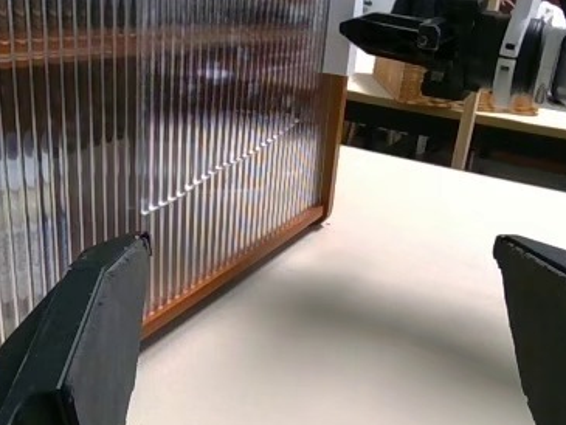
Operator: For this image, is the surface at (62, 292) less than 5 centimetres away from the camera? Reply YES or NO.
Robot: NO.
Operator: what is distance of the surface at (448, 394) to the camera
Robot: 32 centimetres.
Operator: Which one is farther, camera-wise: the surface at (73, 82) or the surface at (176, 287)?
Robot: The surface at (176, 287).
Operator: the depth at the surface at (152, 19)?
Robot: 28 centimetres.
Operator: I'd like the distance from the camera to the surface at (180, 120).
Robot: 32 centimetres.
